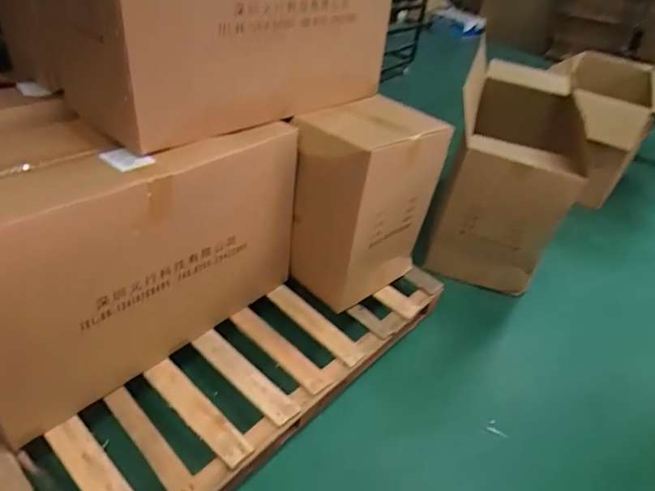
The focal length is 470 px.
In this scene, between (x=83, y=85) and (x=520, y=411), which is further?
(x=520, y=411)

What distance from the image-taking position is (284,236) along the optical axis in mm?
1381

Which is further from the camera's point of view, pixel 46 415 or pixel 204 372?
pixel 204 372

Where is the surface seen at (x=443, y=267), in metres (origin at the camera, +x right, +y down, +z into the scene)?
(0.409, 0.078, 1.660)

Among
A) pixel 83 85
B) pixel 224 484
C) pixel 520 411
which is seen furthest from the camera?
pixel 520 411

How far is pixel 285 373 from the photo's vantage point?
1.219 m

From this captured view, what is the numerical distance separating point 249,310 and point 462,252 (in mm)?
743

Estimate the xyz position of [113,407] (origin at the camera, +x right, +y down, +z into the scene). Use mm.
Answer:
(-494, 375, 1090)

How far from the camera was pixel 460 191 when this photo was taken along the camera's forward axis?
4.877ft

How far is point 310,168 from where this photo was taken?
4.169 feet

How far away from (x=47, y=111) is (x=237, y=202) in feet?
1.791

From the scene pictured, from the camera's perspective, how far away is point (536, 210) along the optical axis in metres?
1.422

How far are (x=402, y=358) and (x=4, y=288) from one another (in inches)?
40.57

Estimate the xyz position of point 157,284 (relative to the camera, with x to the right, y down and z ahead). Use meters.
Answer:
(-0.387, 0.090, 1.076)

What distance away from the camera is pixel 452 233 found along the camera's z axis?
1589mm

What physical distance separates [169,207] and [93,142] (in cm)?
26.3

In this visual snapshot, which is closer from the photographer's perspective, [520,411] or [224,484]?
[224,484]

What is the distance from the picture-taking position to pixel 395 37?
7.924ft

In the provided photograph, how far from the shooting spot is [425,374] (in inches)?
56.84

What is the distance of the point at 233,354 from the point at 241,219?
36.5 cm

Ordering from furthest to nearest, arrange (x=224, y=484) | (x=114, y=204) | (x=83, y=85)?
(x=83, y=85) > (x=224, y=484) > (x=114, y=204)

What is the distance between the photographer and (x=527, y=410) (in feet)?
4.683

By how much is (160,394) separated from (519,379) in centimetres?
106.0
